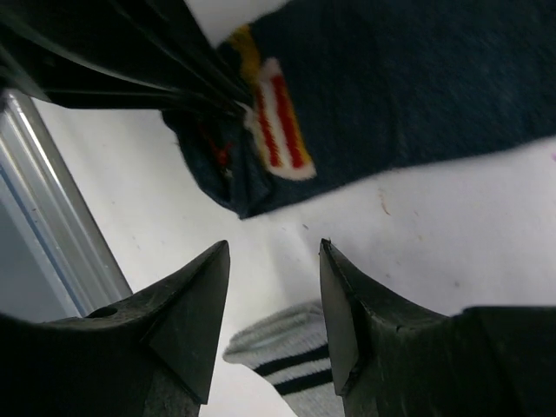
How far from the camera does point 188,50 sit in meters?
0.117

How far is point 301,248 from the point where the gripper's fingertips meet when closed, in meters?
0.044

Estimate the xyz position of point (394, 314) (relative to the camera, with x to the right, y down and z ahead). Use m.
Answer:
(0.024, 0.023, 0.073)

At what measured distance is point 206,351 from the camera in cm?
11.0

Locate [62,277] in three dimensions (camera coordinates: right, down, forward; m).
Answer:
(-0.201, 0.064, 0.304)

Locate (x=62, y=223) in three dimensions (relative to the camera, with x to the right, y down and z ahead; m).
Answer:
(-0.184, 0.014, 0.280)

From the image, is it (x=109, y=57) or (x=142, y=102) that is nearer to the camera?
(x=109, y=57)

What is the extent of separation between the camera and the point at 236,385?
0.849 feet

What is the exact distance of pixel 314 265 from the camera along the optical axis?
0.191 m

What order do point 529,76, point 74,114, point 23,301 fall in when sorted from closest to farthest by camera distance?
1. point 529,76
2. point 74,114
3. point 23,301

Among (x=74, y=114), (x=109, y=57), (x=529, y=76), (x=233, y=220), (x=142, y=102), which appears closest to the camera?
(x=109, y=57)

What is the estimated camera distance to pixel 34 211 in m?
0.290

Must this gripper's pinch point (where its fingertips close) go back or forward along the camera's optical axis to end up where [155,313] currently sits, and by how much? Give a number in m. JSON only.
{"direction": "back", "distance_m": 0.074}

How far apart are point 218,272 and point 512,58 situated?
0.128m

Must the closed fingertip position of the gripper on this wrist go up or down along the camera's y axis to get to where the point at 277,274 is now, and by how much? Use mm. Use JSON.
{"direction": "down", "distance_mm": 22}

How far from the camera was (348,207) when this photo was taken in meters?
0.170

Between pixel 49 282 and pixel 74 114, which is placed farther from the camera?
pixel 49 282

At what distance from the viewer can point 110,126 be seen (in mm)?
221

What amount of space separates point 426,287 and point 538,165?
0.237 ft

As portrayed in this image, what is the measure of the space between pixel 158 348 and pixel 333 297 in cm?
5.3

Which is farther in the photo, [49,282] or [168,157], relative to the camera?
[49,282]

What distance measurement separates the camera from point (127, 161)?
0.226m

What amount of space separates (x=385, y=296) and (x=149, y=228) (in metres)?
0.194

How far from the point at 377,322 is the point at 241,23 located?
0.151m

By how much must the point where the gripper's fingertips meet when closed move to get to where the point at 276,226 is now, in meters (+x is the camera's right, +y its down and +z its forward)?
(0.001, -0.008, 0.044)

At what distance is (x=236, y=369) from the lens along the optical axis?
0.252 meters

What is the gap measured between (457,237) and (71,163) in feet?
0.853
